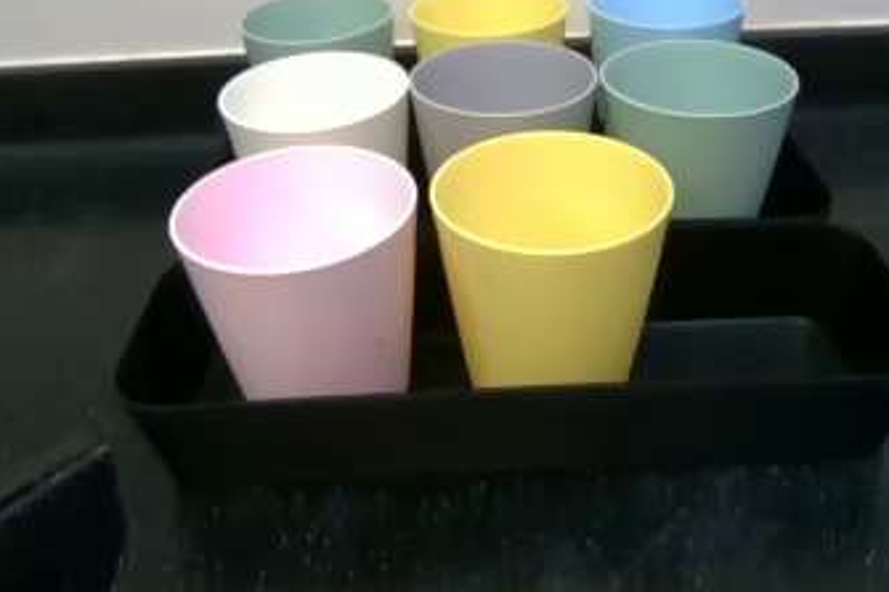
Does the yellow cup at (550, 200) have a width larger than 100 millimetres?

Nope.

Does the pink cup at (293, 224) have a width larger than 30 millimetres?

Yep.

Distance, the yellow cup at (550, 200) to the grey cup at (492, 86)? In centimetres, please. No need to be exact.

9 centimetres.

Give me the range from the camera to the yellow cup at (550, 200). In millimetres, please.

301 millimetres.

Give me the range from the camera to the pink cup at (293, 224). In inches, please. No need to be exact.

12 inches.

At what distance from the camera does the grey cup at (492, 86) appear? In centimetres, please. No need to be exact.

37 centimetres.

